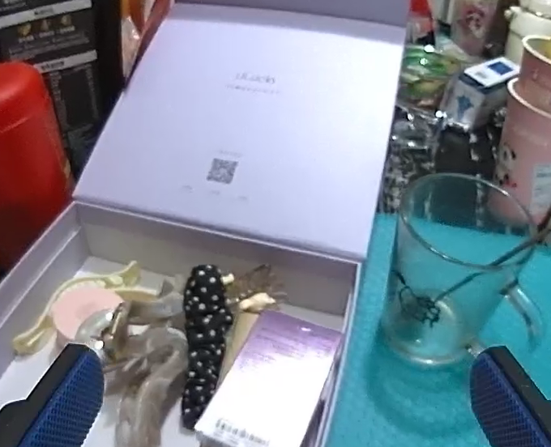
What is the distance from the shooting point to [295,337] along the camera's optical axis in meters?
0.27

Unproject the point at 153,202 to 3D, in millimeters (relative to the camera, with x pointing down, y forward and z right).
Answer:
(-14, 347, -87)

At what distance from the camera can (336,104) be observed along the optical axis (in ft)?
1.21

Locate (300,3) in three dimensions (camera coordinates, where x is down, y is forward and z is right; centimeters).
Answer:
(-19.4, 41.0, 2.1)

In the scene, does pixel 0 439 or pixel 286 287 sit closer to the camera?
pixel 0 439

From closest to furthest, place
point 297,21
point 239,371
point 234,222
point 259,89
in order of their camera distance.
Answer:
point 239,371, point 234,222, point 259,89, point 297,21

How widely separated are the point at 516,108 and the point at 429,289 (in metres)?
0.21

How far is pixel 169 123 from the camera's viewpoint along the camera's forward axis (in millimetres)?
375

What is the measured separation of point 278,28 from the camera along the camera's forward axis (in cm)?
41.1

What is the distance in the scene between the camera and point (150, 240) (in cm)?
35.8

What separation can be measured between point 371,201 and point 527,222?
106mm

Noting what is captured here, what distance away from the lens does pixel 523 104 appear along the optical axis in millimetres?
367

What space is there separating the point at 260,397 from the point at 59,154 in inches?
9.63

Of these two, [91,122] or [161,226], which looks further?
[91,122]

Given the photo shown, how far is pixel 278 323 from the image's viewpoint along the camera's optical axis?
0.28m

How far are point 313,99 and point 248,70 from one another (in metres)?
0.06

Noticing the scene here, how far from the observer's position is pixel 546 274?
37.7 cm
